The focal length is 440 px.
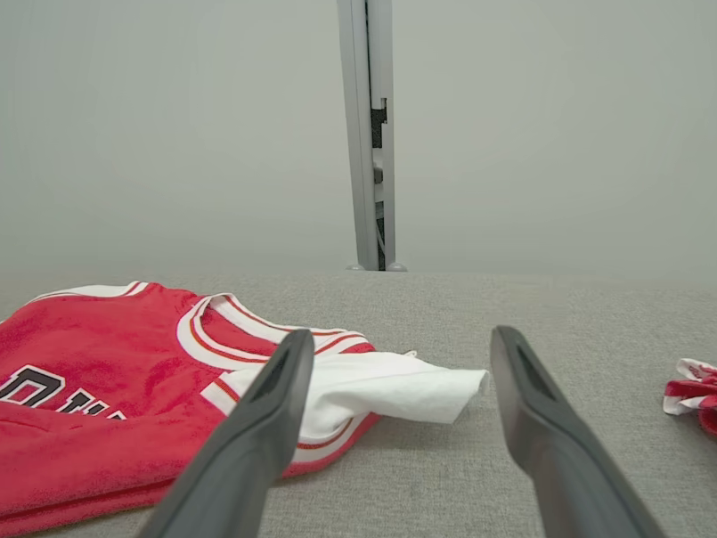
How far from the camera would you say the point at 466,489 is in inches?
8.56

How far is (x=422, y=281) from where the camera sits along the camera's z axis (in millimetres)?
435

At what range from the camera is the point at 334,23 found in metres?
0.60

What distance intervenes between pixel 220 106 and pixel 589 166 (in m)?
0.55

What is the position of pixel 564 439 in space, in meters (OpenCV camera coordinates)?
(0.034, 0.028, 0.071)

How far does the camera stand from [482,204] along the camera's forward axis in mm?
677

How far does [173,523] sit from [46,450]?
0.20 metres

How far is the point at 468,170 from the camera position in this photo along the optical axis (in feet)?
2.16

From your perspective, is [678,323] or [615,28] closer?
[678,323]

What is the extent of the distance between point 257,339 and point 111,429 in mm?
116

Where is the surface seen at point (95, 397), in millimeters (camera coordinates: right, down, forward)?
(-159, 78, 278)

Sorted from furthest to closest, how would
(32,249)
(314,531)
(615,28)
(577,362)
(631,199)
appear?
(32,249) → (631,199) → (615,28) → (577,362) → (314,531)

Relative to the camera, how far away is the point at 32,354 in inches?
11.23

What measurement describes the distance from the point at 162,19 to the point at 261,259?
375mm

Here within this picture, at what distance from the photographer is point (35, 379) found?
0.906 feet

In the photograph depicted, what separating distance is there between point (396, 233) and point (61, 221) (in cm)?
56.9

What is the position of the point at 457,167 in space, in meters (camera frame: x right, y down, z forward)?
(0.149, -0.154, 0.659)

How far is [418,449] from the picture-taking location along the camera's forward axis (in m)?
0.24

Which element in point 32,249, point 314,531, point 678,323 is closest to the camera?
point 314,531

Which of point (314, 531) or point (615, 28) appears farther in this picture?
point (615, 28)

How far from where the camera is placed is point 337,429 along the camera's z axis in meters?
0.23

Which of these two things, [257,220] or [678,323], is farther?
[257,220]

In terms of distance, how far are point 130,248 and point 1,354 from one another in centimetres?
53.3
